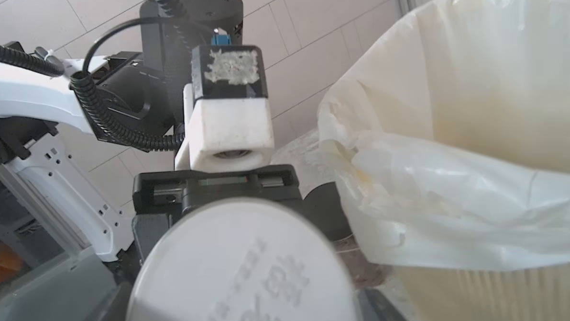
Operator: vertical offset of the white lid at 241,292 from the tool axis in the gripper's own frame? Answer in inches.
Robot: Up 0.6 in
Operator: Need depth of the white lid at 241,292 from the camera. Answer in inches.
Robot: 3.2 in
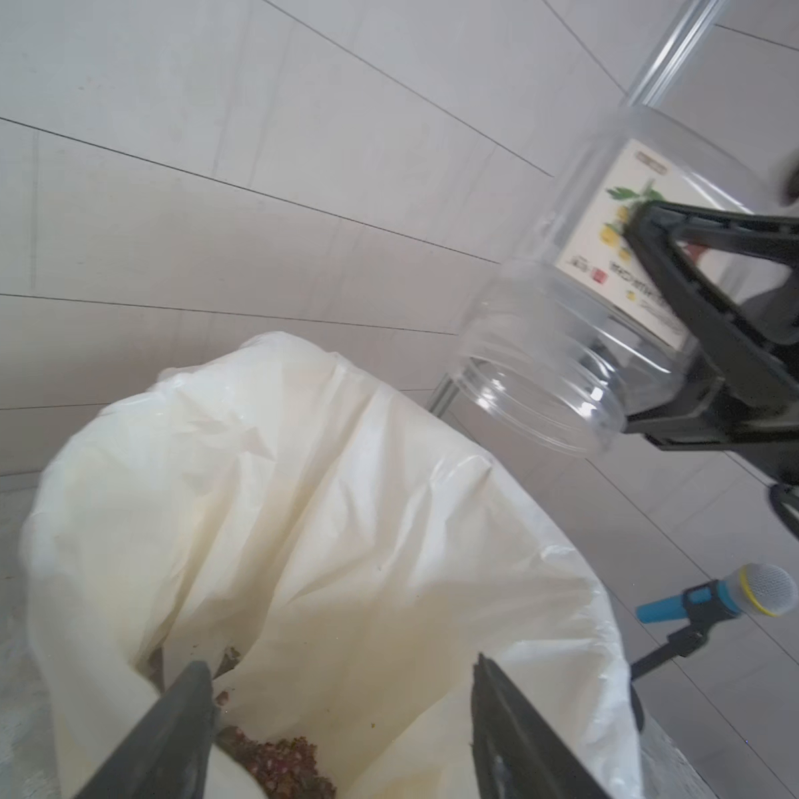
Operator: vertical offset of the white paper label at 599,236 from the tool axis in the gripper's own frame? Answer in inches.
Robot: Up 2.6 in
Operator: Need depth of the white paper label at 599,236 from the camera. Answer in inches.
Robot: 7.9 in
